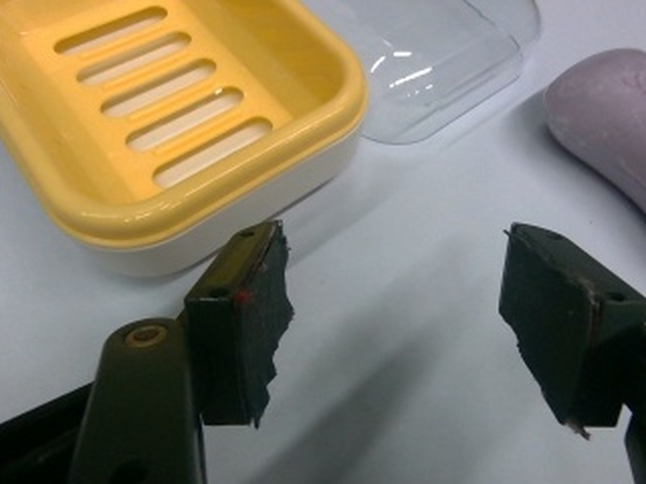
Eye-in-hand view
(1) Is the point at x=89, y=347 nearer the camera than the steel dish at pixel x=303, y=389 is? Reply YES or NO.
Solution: Steel dish not found
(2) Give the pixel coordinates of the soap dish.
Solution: x=156, y=111
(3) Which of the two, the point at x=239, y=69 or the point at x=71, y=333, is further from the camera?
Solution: The point at x=239, y=69
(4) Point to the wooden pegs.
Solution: Not visible
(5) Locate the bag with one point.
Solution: Bag not found
